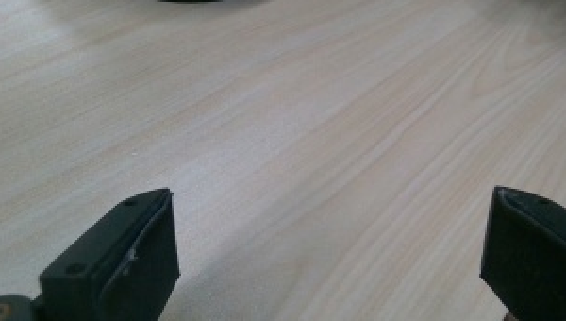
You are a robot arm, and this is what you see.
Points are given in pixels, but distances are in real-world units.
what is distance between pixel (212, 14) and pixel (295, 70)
Roughly 0.048 metres.
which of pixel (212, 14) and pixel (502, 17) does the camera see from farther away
It's pixel (502, 17).
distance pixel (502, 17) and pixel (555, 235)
It comes to 0.247 metres.
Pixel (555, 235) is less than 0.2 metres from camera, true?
Yes
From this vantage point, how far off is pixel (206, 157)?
It's 0.158 metres away.
